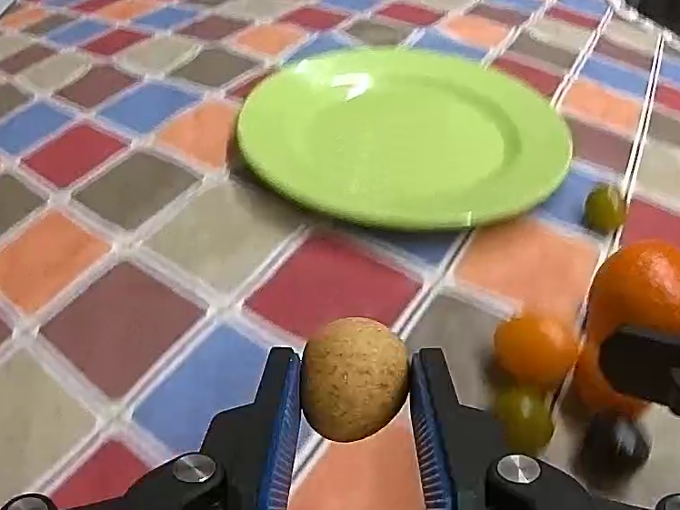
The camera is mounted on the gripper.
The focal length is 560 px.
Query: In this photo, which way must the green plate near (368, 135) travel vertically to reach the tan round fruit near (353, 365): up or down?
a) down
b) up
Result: a) down
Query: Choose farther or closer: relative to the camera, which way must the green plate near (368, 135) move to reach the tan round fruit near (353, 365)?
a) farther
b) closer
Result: b) closer
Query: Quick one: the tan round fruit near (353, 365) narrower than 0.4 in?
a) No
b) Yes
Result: a) No
